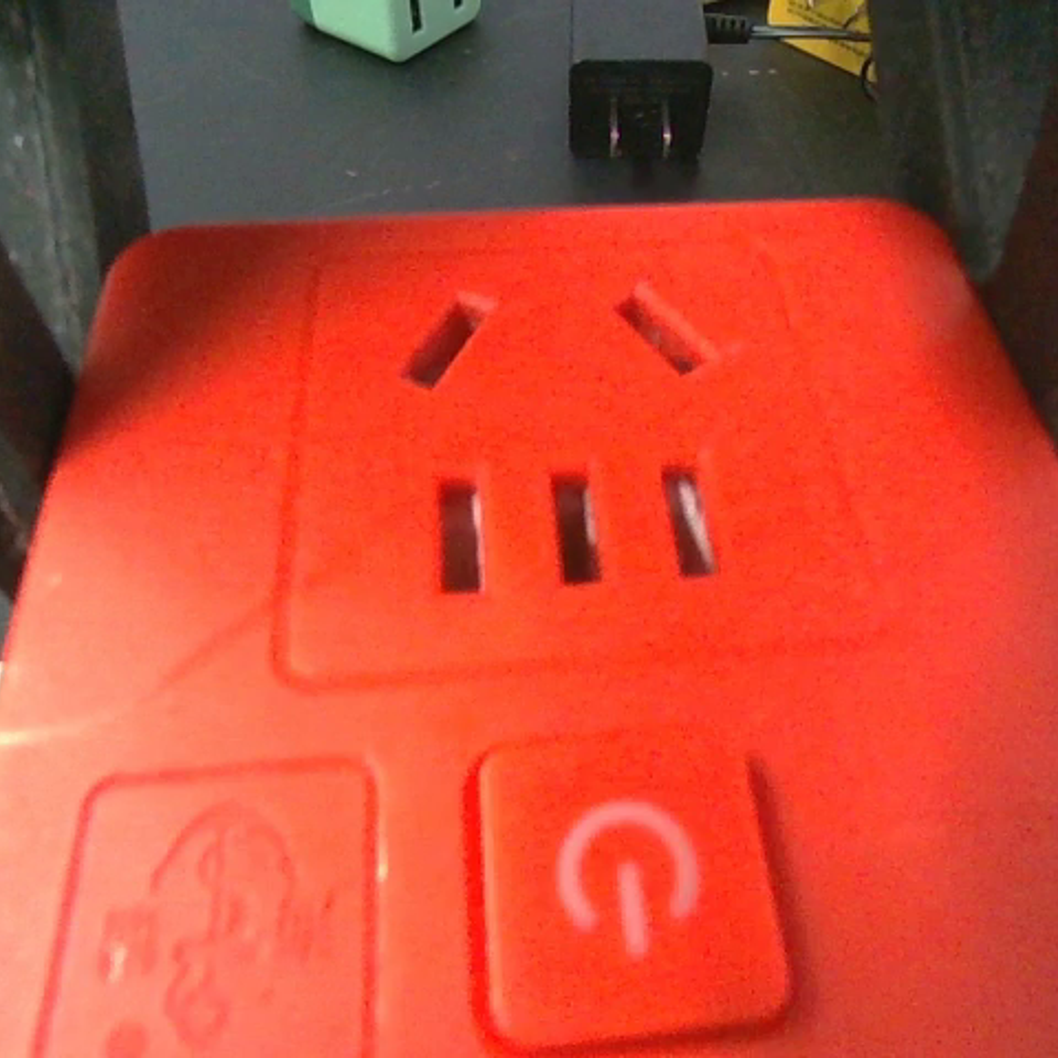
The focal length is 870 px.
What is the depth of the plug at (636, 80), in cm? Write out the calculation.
Actual size ≈ 3.4 cm
Edge pixels: (569, 80), (710, 80)
Apparent size = 710 - 569 = 141 px
Distance = focal length * actual size / apparent size = 870 * 3.4 / 141 = 21.0 cm
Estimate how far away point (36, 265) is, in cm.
6.0
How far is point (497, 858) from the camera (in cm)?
3.7
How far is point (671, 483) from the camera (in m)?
0.049
